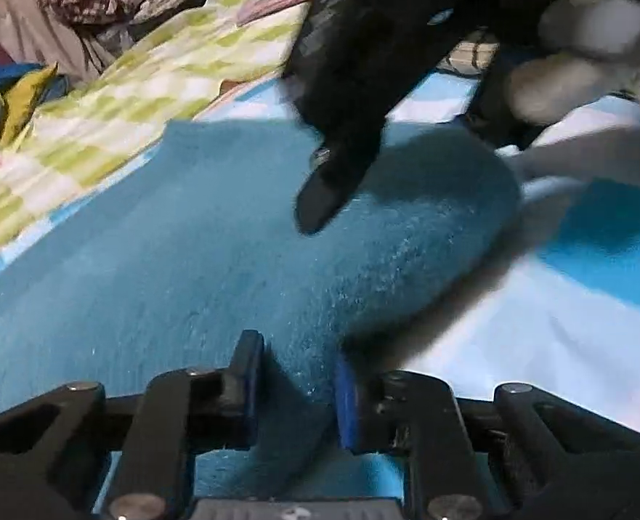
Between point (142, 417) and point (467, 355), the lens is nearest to point (142, 417).
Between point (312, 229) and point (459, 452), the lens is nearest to point (459, 452).
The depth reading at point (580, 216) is 19.3 cm.
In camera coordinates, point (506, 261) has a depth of 19.0 cm.
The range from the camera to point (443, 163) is 19.4 cm.
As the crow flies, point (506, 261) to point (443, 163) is 4.3 cm.
